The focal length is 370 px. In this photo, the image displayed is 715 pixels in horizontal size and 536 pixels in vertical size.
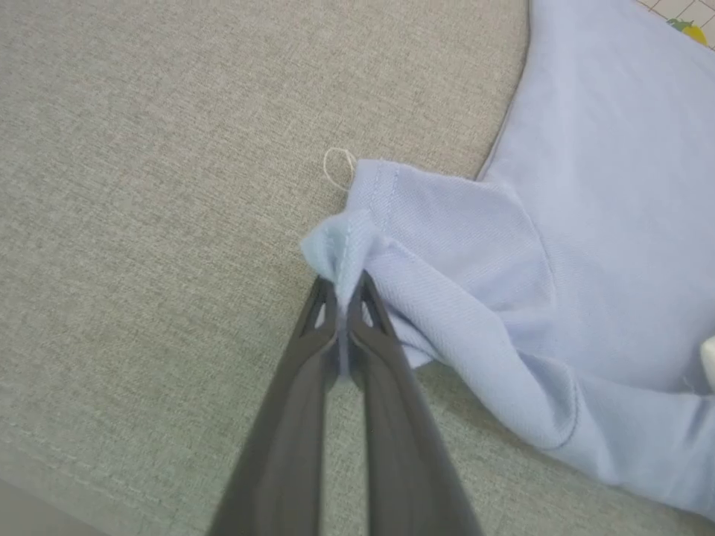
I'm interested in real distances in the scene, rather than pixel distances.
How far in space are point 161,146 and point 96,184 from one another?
30mm

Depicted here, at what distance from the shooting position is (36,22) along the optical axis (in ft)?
0.499

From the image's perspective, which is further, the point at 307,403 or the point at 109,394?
the point at 109,394

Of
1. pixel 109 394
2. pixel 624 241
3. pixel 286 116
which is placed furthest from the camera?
pixel 624 241

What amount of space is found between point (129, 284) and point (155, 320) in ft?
0.055

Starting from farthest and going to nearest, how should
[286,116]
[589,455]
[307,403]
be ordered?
[286,116], [589,455], [307,403]

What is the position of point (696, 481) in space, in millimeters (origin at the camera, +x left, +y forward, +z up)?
(-128, 140, -81)

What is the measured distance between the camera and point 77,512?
10.5 centimetres

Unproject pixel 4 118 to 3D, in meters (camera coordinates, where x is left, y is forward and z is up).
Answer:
(0.147, 0.133, 0.062)

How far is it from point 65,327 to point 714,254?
30.4 centimetres

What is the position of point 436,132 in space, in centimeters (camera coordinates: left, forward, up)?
(-3.9, 17.9, 6.7)

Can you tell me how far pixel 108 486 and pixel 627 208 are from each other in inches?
10.00

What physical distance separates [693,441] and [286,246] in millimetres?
170

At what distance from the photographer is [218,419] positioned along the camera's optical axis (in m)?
0.125

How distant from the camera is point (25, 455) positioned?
106 millimetres

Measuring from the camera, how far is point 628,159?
204 mm

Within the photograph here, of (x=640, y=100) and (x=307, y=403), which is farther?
(x=640, y=100)

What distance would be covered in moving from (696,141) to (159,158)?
30.1 centimetres

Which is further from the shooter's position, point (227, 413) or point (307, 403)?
point (227, 413)

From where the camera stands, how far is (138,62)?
0.155 m

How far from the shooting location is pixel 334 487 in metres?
0.129

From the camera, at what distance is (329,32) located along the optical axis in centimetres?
18.8

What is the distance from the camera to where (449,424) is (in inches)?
5.59
